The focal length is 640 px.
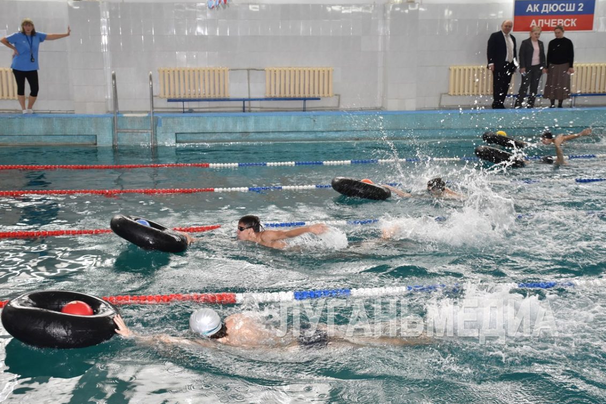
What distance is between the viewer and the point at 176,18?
37.7ft

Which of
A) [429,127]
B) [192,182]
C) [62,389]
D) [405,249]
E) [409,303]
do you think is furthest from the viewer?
[429,127]

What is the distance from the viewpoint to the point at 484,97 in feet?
40.6

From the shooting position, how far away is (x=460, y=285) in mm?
4008

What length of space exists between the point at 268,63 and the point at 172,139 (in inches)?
110

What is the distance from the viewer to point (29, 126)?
33.0 ft

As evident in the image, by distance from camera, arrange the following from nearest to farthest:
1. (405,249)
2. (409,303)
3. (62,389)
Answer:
(62,389)
(409,303)
(405,249)

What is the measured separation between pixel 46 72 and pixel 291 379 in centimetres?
1004

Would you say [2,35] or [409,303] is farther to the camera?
[2,35]

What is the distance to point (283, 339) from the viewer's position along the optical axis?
3.32 meters

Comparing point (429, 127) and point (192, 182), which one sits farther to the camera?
point (429, 127)

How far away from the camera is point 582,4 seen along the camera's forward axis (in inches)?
483

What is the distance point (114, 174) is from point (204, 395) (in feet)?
17.8

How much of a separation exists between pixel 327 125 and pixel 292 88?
151 centimetres

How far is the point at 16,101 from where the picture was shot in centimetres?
1135

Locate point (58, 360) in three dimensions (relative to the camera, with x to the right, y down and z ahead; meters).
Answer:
(-1.26, 0.82, 3.26)

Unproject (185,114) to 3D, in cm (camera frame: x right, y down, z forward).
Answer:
(-194, -144, 1046)

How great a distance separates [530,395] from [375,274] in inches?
63.1

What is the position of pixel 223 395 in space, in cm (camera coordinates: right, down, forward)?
(-37, 89, 291)

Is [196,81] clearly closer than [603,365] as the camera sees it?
No

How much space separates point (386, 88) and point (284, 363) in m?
9.49

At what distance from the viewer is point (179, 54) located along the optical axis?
11.6 m

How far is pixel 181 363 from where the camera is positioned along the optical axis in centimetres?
318
